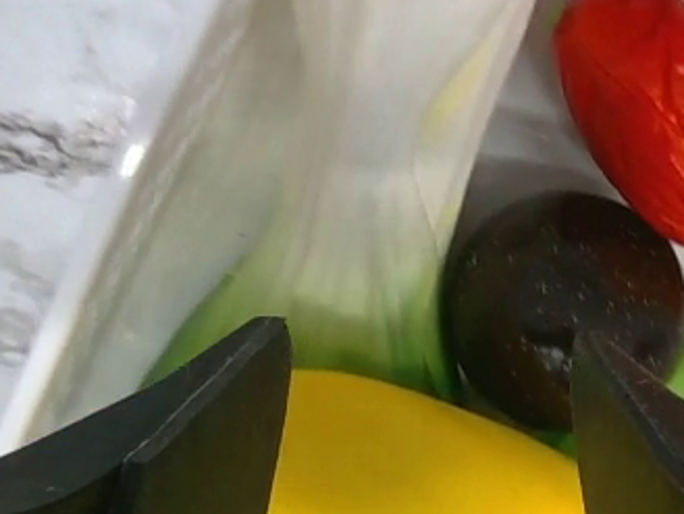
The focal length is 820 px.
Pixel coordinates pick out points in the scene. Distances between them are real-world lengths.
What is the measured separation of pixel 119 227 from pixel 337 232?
49 mm

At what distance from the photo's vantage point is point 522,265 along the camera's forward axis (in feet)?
0.635

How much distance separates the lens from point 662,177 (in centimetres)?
17.7

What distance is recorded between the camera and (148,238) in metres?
0.238

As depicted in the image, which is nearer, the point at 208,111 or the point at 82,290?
the point at 82,290

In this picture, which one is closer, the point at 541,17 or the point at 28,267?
the point at 541,17

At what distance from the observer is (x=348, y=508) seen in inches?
6.46

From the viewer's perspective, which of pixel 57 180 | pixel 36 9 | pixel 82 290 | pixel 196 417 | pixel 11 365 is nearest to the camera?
pixel 196 417

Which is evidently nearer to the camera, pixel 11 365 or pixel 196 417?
pixel 196 417

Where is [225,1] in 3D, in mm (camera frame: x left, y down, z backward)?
(20, -45, -146)

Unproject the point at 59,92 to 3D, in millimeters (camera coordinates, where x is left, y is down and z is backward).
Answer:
(76, -45, -232)

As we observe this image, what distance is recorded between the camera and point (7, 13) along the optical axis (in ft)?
0.732

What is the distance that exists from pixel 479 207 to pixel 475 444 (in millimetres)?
81

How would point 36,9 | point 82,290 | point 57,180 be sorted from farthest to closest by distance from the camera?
point 57,180, point 36,9, point 82,290

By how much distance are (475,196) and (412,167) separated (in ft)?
0.177

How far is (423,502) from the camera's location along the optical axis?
0.551ft

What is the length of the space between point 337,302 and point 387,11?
0.068 m

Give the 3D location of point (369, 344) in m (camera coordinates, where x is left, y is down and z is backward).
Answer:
(-0.007, 0.021, -0.198)

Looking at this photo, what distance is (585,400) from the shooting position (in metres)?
0.101

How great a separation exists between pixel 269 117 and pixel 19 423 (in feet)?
0.324

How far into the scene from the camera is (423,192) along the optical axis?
190mm

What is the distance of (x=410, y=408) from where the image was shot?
0.594 feet

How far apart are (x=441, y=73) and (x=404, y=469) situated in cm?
8.5
